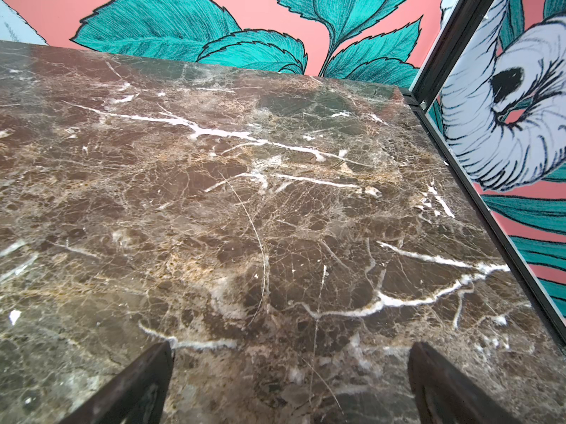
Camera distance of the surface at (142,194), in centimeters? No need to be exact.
20
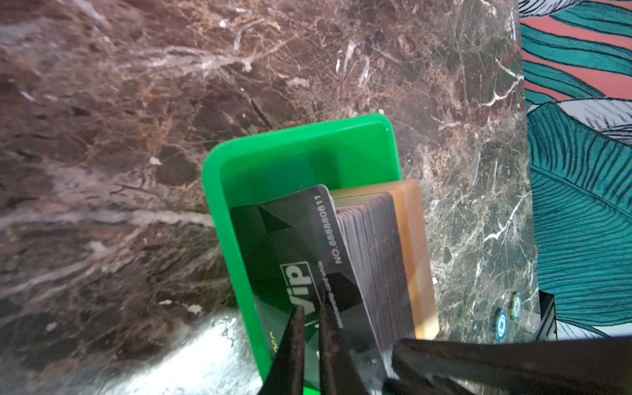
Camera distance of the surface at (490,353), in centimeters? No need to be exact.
7
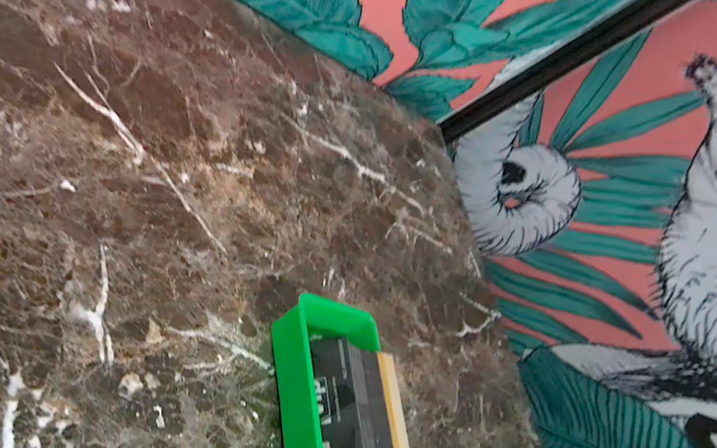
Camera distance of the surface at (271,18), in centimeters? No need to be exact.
64
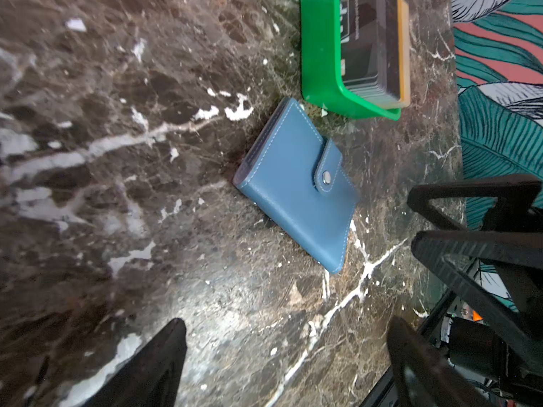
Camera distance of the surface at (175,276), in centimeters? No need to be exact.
13
